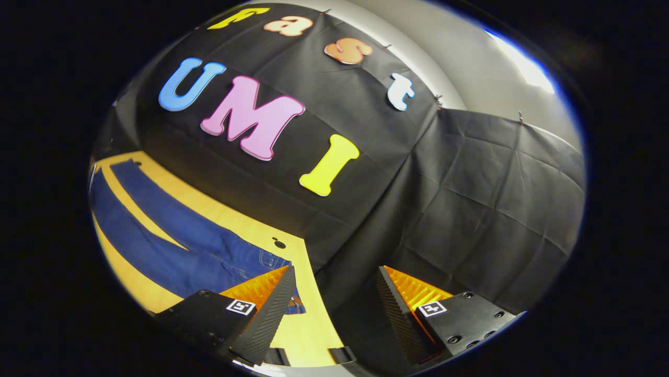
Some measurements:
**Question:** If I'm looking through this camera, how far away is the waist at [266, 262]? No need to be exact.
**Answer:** 544 mm

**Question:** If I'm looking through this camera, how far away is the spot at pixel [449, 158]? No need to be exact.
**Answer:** 710 mm

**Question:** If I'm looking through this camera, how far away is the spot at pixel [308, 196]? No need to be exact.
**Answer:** 745 mm

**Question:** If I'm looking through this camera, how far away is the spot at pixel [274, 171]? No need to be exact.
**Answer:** 638 mm

